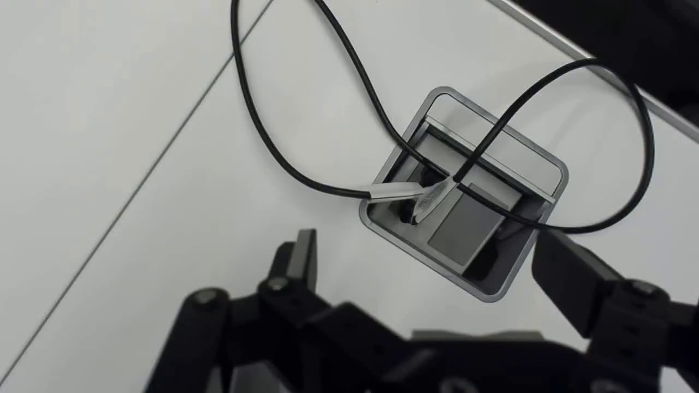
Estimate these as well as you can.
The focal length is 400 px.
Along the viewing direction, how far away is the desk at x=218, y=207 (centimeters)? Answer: approx. 36.0 cm
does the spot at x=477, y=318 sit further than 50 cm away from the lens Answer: no
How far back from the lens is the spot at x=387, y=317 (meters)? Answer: approx. 0.371 m
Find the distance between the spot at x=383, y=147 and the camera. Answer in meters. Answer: approx. 0.377 m
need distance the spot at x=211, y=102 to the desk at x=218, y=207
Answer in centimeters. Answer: approx. 9.6 cm
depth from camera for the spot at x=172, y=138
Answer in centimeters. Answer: approx. 36.1 cm
